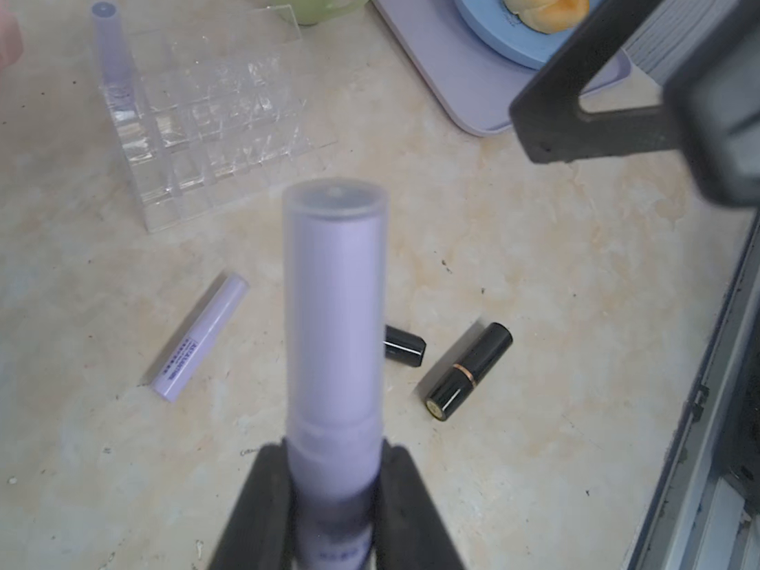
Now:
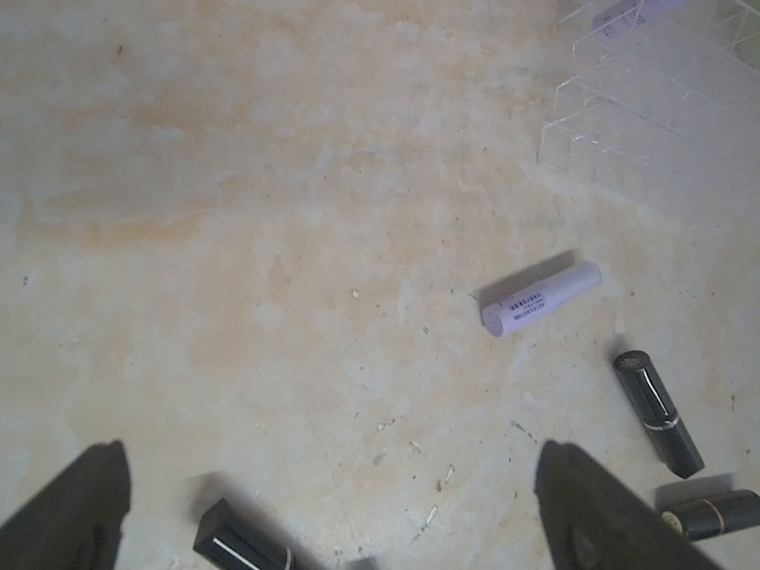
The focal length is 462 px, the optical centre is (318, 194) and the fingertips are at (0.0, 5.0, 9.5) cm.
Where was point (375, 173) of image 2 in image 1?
out of view
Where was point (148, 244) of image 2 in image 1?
out of view
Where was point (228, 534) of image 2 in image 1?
out of view
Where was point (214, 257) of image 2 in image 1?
out of view
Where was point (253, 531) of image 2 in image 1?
out of view
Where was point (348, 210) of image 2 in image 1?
out of view
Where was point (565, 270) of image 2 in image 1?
[213, 297]
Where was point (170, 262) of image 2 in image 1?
out of view
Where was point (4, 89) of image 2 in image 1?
out of view
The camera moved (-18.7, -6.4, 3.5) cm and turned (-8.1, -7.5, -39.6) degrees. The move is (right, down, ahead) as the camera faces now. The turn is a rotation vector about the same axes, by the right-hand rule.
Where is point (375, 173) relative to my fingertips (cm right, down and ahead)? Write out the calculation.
Match in image 1: out of view, so can't triangulate
Depth by eye ≈ 24.8 cm
Right of the camera = (x − centre x) × depth / focal length = (375 − 318) × 24.8 / 462 = 3.1 cm
Down from the camera = (y − centre y) × depth / focal length = (173 − 194) × 24.8 / 462 = -1.1 cm
From the fingertips = (right, down, depth) − fingertips = (3.1, -1.1, 24.8) − (0.0, 5.0, 9.5) = (3.1, -6.1, 15.3) cm
Between the fingers? no
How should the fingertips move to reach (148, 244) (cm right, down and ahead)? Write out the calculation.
Match in image 1: out of view, so can't triangulate
Depth by eye ≈ 20.5 cm
Right of the camera = (x − centre x) × depth / focal length = (148 − 318) × 20.5 / 462 = -7.5 cm
Down from the camera = (y − centre y) × depth / focal length = (244 − 194) × 20.5 / 462 = 2.2 cm
From the fingertips = (right, down, depth) − fingertips = (-7.5, 2.2, 20.5) − (0.0, 5.0, 9.5) = (-7.5, -2.8, 11.0) cm
Between the fingers? no
